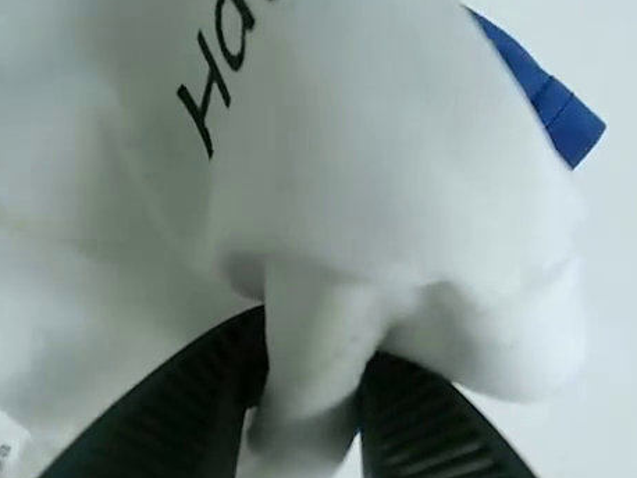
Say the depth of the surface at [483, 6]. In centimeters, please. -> 21.7 centimeters
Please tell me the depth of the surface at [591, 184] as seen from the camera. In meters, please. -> 0.247 meters
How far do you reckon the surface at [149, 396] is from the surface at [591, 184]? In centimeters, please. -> 20.3 centimeters
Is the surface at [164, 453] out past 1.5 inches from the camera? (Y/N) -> Y
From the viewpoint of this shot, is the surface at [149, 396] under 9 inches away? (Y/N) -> Y
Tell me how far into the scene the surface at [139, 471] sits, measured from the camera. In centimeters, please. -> 8.6 centimeters
